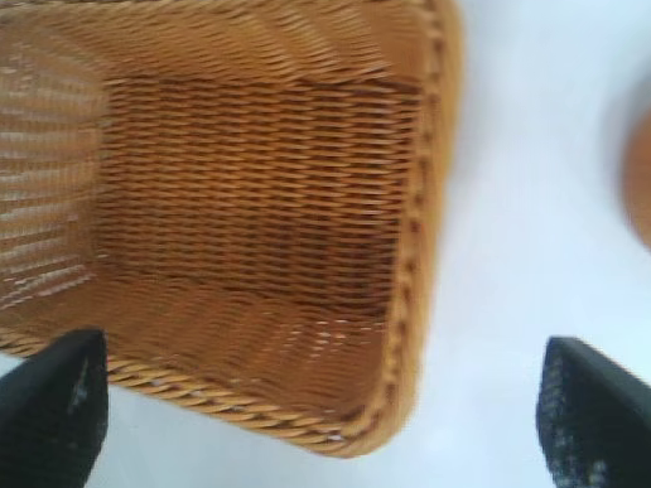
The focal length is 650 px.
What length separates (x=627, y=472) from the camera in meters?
0.094

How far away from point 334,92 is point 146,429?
244 millimetres

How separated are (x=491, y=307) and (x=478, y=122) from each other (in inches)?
3.58

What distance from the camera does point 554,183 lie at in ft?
0.998

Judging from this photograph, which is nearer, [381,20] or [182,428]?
[381,20]

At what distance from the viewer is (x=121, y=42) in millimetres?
358

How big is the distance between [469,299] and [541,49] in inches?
4.92

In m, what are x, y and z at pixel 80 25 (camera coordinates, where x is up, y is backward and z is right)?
(0.117, -0.344, -0.132)

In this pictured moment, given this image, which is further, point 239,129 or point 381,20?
point 239,129

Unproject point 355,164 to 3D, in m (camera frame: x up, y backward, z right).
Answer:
(0.042, -0.342, 0.016)

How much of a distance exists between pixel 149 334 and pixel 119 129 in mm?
143

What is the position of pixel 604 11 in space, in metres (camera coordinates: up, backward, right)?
(0.105, -0.291, 0.127)

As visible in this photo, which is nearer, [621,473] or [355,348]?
[621,473]

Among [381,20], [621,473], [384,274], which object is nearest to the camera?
[621,473]

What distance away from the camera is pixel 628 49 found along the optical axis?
28.8 cm

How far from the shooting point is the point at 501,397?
320mm

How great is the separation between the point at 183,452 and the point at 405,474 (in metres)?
0.144

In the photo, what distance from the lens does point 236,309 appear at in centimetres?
36.0

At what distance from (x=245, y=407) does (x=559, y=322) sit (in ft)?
0.492

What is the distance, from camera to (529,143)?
0.308 m

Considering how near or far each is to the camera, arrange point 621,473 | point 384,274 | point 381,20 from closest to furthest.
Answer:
point 621,473 < point 381,20 < point 384,274

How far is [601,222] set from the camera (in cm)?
29.7

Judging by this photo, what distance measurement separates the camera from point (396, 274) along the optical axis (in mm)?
243
